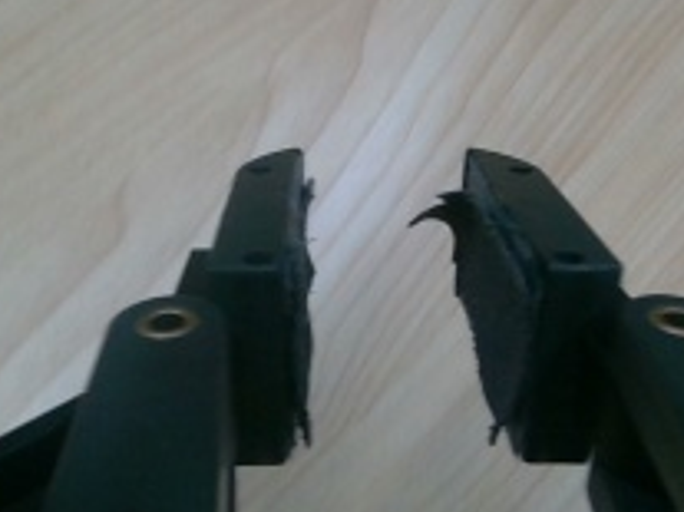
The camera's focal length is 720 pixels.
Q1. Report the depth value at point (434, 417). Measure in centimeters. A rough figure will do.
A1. ~15 centimeters

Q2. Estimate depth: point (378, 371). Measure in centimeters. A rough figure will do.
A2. ~16 centimeters

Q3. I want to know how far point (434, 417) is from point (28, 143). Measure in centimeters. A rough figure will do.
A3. ~12 centimeters

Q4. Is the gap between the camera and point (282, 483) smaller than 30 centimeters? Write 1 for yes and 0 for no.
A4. 1

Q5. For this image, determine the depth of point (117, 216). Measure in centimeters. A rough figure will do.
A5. ~17 centimeters

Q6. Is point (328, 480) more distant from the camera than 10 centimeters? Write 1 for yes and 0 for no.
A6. 1

